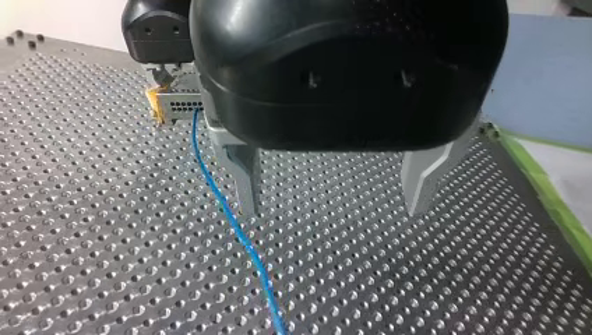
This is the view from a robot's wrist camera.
Quick one: depth of the table near 105,231? Answer in cm. Round it. Answer: 39 centimetres
Quick one: depth of the spot at pixel 320,242? Answer in cm. Round it. Answer: 44 centimetres
Quick one: depth of the spot at pixel 268,200? Answer in cm. Round it. Answer: 48 centimetres
Quick one: depth of the spot at pixel 506,177? Answer in cm. Round it. Answer: 65 centimetres
Quick one: depth of the spot at pixel 349,169? Answer in cm. Round it. Answer: 57 centimetres
